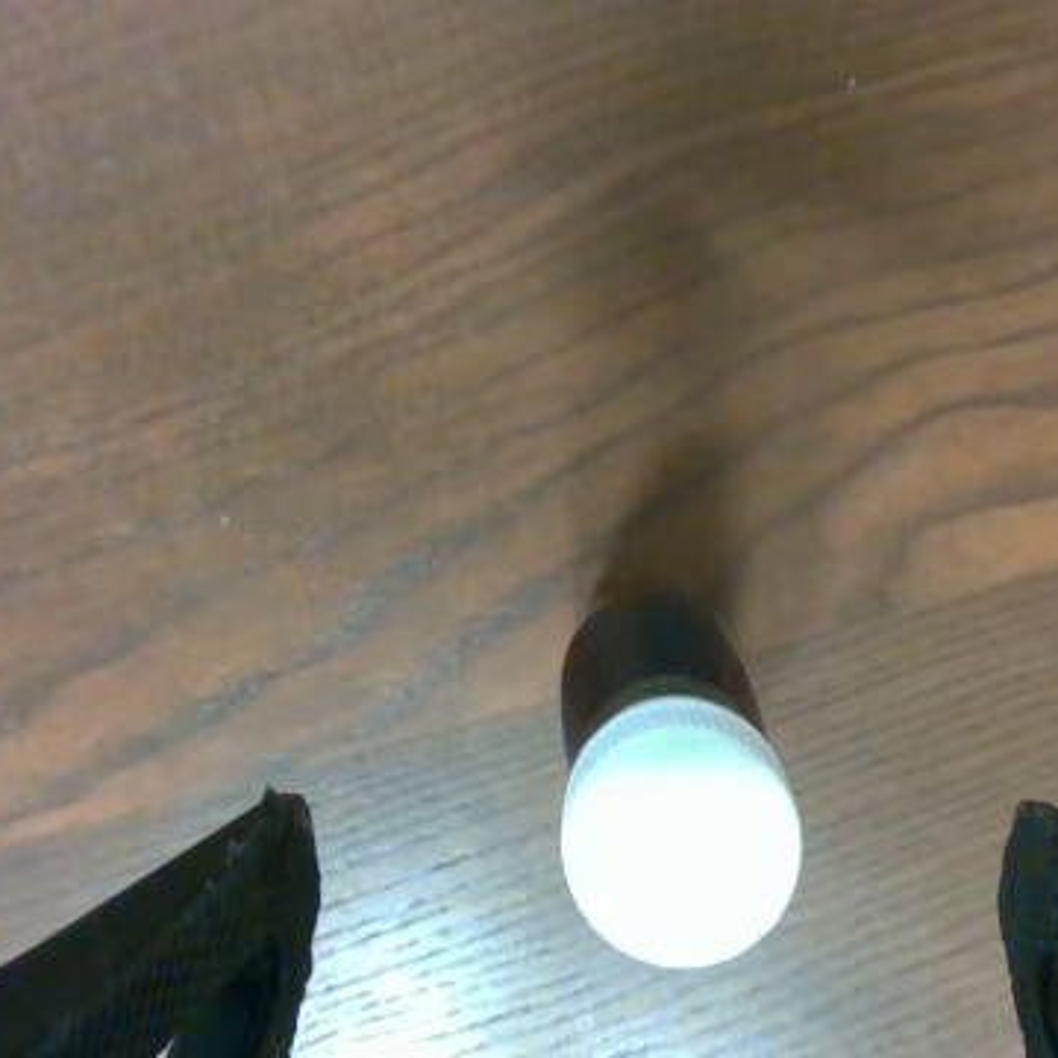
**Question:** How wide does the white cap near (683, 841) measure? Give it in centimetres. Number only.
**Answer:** 3.0

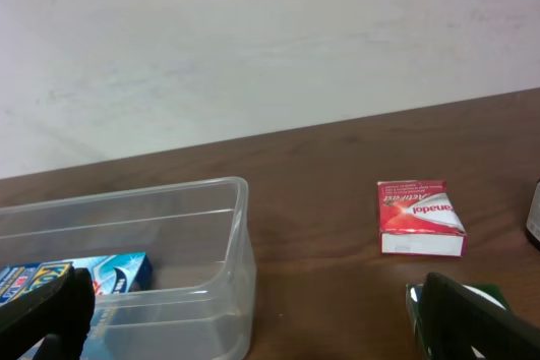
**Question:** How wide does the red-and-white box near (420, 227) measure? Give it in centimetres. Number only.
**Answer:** 6.6

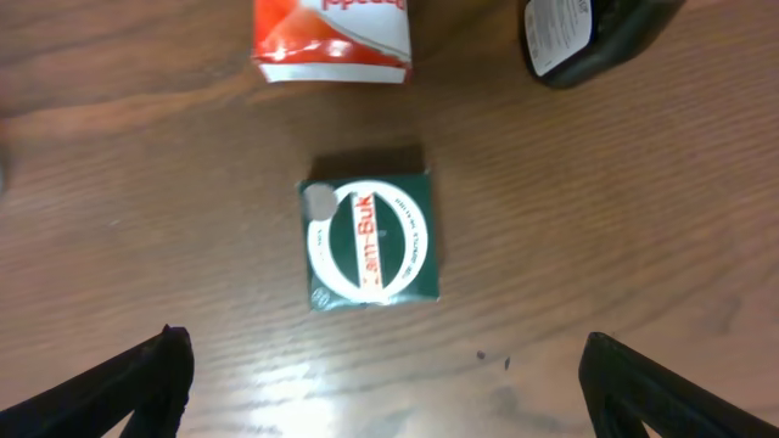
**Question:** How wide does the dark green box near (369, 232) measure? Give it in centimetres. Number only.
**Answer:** 6.0

